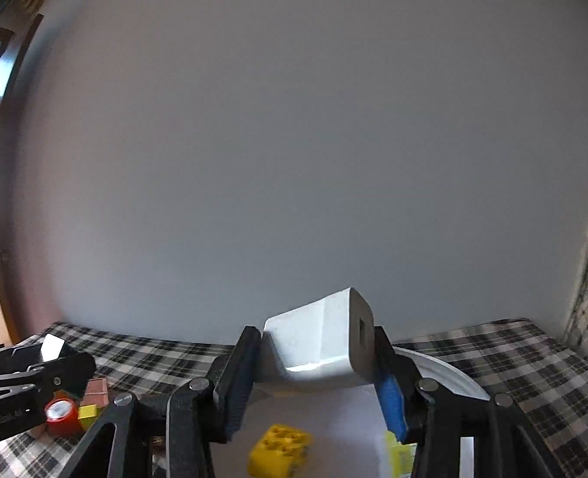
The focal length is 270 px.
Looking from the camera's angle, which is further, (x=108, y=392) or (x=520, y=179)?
(x=520, y=179)

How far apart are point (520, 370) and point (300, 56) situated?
1.893 ft

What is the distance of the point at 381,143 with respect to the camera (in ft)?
1.202

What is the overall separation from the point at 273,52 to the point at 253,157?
186mm

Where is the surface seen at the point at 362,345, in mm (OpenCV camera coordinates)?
(26, 40, 92)

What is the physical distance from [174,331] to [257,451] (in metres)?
0.352

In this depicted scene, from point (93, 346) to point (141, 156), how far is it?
15.26 inches

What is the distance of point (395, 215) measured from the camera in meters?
0.378

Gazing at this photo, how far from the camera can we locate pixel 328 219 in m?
0.392

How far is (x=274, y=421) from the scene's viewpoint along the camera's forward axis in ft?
0.777

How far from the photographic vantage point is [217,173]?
0.407 meters

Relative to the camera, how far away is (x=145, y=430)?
5.9 cm

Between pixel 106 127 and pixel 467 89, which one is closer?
pixel 467 89

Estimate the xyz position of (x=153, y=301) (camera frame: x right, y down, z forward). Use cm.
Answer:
(-27.0, 11.3, 44.9)

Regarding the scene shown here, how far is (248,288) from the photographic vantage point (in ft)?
1.381

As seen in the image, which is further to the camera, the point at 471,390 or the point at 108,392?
the point at 108,392

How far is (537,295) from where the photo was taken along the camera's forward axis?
1.170 ft

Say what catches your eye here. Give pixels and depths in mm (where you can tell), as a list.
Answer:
- round silver tray [448,373]: 210 mm
- small yellow block [88,417]
- brown tile [96,393]
- yellow brick [280,453]: 153 mm
- red cylinder [62,417]
